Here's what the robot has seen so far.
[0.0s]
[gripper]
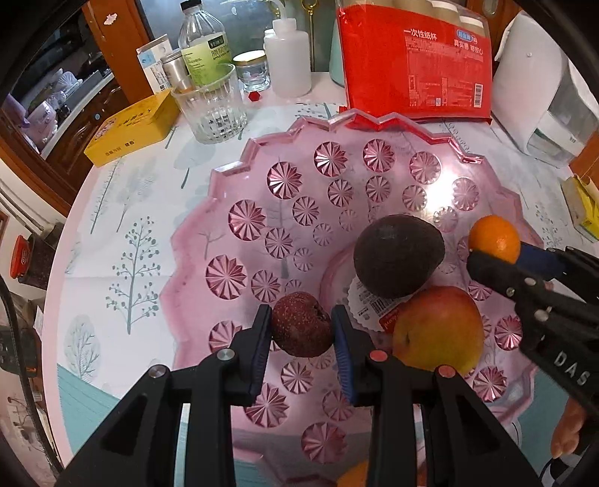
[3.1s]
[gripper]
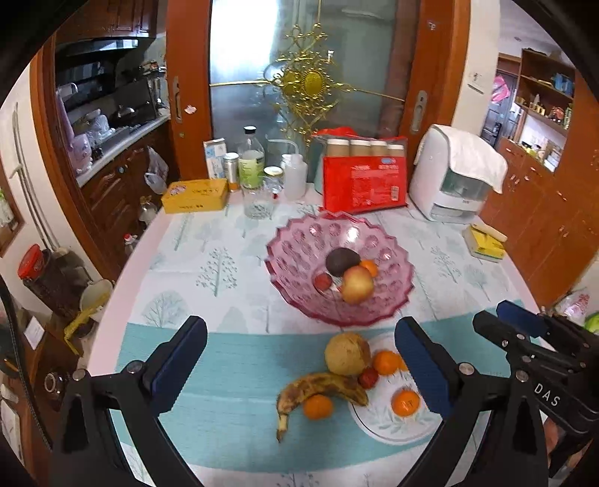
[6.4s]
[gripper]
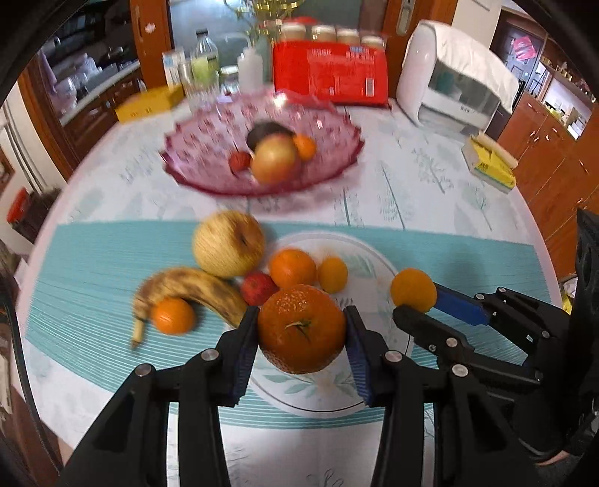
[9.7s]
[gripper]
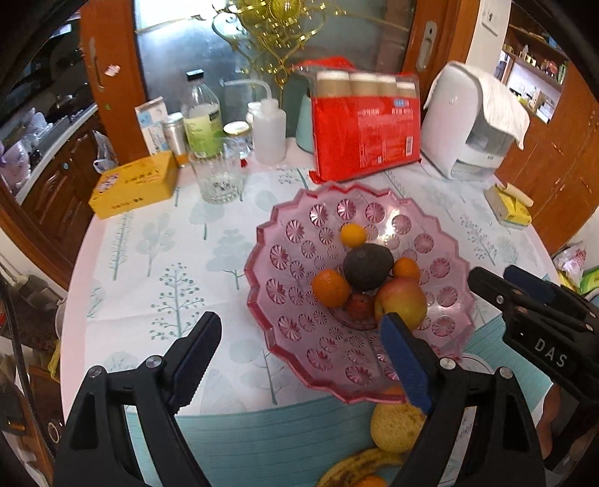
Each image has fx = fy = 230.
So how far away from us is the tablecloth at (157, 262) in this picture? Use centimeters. about 29.7cm
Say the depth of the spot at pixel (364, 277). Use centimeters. about 25.5cm
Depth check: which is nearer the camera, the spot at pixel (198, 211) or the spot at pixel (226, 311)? the spot at pixel (226, 311)
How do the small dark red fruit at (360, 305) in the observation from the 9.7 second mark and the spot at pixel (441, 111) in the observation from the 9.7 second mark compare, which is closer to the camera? the small dark red fruit at (360, 305) in the observation from the 9.7 second mark
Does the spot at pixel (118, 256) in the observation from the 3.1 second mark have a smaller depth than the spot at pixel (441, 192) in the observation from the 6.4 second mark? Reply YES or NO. NO
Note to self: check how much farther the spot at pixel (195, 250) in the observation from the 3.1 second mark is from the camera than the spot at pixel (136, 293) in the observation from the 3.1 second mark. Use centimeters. about 9.9cm
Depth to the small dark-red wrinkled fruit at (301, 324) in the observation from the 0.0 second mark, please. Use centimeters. about 9.9cm
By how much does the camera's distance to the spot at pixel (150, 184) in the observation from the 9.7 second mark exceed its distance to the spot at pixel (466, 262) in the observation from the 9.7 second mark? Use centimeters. about 8.6cm
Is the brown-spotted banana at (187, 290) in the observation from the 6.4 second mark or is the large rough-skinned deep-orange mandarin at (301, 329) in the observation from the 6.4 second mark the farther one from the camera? the brown-spotted banana
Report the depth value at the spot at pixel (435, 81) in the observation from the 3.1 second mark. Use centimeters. about 47.8cm
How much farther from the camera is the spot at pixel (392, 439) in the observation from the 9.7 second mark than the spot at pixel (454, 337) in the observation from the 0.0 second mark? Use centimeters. 5.2cm
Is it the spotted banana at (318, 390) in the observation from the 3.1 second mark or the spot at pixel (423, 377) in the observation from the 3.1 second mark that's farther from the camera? the spotted banana at (318, 390) in the observation from the 3.1 second mark
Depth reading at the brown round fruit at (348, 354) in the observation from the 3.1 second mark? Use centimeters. about 28.7cm
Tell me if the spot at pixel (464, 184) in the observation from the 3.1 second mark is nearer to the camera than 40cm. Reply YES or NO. NO
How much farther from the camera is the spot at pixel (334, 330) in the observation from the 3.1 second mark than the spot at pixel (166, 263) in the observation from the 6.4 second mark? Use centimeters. 13.7cm
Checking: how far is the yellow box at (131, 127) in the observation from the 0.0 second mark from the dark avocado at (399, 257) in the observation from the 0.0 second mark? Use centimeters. about 38.9cm
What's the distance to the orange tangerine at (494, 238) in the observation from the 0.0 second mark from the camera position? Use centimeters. about 10.0cm
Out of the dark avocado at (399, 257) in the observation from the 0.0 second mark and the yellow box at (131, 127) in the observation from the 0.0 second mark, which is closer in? the dark avocado
